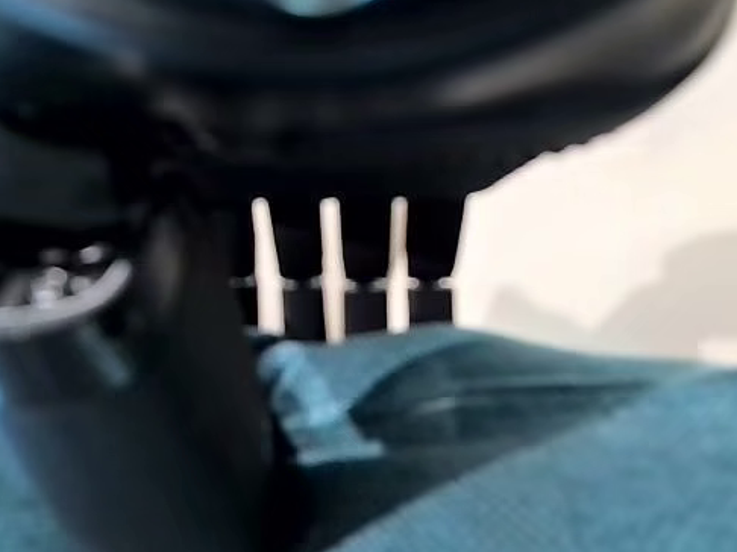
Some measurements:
Say the depth of point 651,530.
(A) 45 mm (B) 66 mm
B
What is the depth value of point 643,316?
(A) 735 mm (B) 448 mm (C) 166 mm (D) 273 mm
D
Quick one: depth of point 402,155?
(A) 140 mm (B) 63 mm (C) 94 mm (D) 42 mm
B
How far is point 684,217 from me, looking through this camera?
(A) 162 mm (B) 95 mm (C) 277 mm
C
For this image, determine the depth of point 361,455.
(A) 20 mm (B) 34 mm (C) 56 mm (D) 93 mm
D
